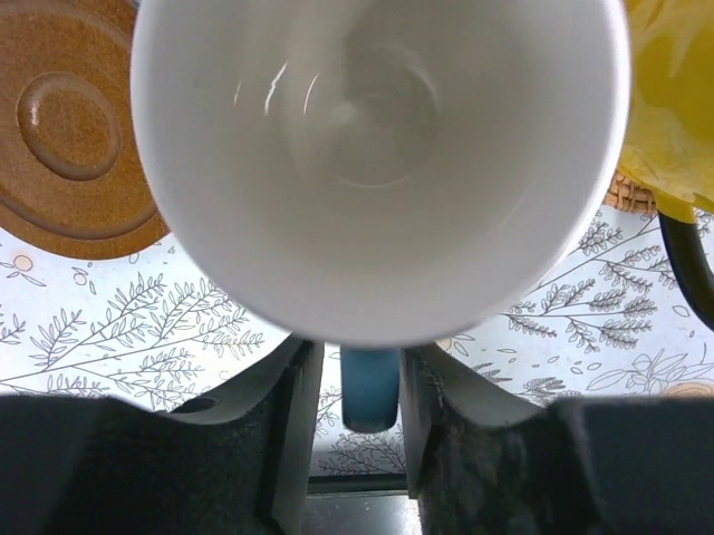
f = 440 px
* **tool tip to the woven coaster at <626, 195> along axis (cm):** 6.0
* **the woven coaster at <626, 195> side-to-side offset (cm):** 11.2 right
